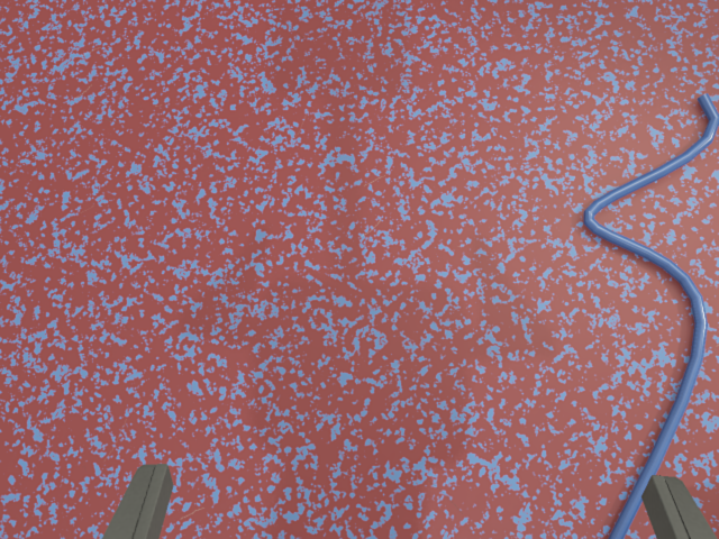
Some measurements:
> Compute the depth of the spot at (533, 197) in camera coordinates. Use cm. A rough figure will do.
33
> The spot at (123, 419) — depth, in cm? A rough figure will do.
31
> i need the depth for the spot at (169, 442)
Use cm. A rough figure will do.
31
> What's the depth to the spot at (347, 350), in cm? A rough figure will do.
31
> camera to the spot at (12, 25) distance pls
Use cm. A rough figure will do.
38
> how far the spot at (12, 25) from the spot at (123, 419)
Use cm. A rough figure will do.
25
